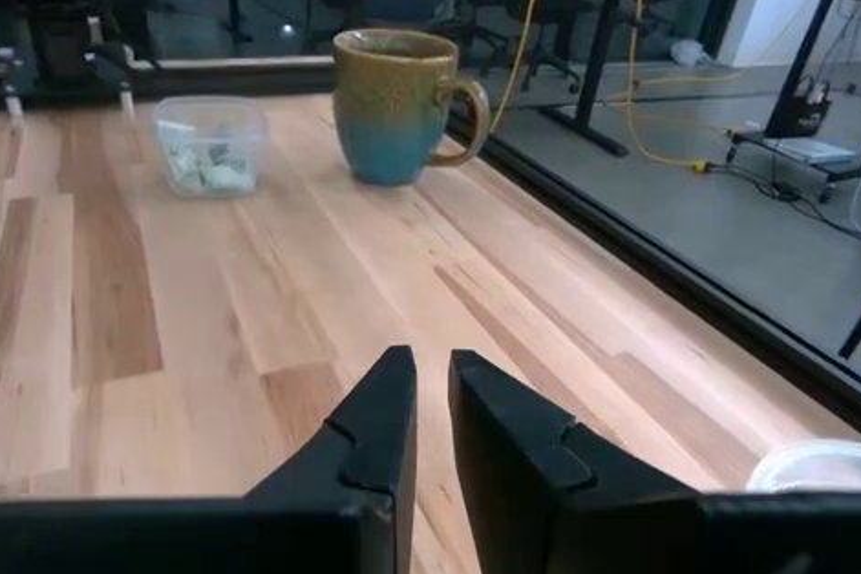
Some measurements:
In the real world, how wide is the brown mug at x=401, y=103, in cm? About 12.5 centimetres.
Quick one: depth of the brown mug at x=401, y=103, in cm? About 45.9 centimetres.
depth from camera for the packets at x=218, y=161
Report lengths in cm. About 45.2 centimetres.
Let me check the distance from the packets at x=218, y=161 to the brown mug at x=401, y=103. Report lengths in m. About 0.147 metres.
